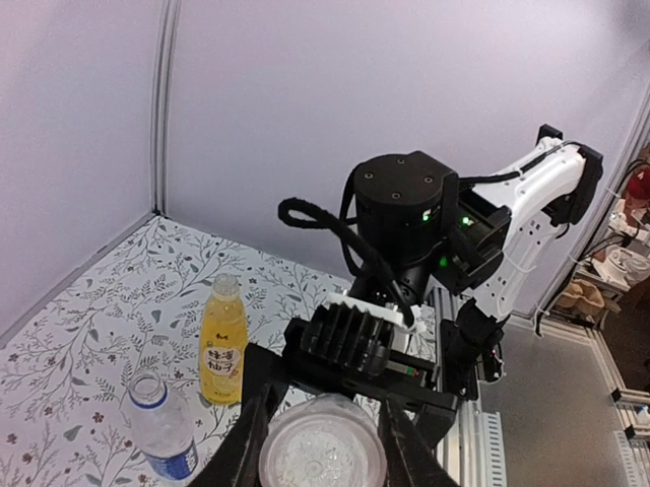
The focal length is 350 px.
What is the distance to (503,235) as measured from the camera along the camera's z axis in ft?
0.91

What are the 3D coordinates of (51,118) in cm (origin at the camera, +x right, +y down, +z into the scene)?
(-44.9, -20.1, 43.1)

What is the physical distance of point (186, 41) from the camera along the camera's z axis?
0.64 meters

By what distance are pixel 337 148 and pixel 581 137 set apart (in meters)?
0.52

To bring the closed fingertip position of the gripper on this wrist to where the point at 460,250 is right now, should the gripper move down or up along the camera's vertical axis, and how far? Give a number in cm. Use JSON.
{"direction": "up", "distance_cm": 4.3}

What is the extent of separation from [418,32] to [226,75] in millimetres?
400

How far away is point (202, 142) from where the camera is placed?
753mm

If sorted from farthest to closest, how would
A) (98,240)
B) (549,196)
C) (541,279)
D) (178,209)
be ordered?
(178,209) > (541,279) > (98,240) > (549,196)

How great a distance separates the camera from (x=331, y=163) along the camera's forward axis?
71.2cm

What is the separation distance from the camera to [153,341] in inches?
19.95

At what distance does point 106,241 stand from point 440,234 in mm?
724

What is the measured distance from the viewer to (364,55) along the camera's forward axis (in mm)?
589

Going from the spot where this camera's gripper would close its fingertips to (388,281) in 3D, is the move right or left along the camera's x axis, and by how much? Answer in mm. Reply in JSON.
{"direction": "right", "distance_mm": 43}

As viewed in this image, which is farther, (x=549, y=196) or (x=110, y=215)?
(x=110, y=215)

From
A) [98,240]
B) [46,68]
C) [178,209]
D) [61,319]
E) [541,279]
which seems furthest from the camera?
[178,209]

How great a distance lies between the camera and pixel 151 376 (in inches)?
9.23

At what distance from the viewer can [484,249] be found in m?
0.26

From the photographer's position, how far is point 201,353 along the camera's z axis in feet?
1.29

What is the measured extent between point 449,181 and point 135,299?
570 millimetres

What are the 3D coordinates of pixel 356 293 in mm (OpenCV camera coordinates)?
(25, 39, 242)

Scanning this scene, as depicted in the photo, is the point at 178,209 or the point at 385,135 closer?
the point at 385,135

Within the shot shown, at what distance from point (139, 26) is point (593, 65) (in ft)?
2.98

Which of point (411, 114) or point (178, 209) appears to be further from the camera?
point (178, 209)

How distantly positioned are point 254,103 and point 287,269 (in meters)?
0.36

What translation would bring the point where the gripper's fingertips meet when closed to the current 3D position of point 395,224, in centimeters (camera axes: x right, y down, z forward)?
(4.4, -6.0, 11.0)

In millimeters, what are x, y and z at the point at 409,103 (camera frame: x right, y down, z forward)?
(169, -259, 615)

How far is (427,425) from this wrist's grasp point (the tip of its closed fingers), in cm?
11.2
